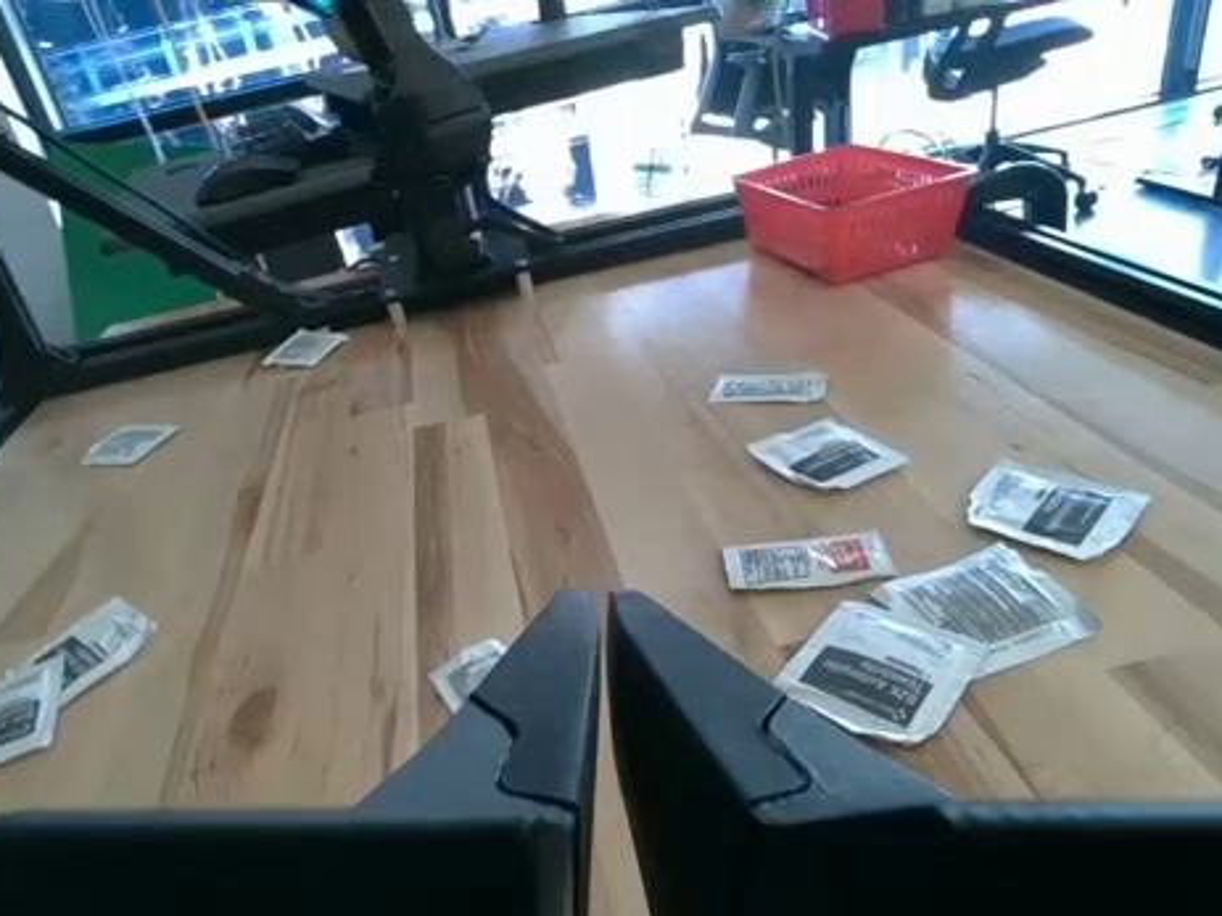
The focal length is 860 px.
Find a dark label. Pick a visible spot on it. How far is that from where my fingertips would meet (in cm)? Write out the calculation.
Where the fingertips would meet: at (613, 623), depth ≈ 10.9 cm
Dark label: at (848, 674), depth ≈ 28.5 cm
Forward = object depth − fingertip depth = 28.5 − 10.9 = 17.6 cm
Right of the fingertips ≈ 9.6 cm
Down from the fingertips ≈ 4.7 cm
Straight-line distance = √(forward² + right² + down²) = √(17.6² + 9.6² + 4.7²) = 20.6 cm
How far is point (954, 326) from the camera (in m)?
0.496
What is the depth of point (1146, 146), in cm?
340.9
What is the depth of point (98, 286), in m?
1.500
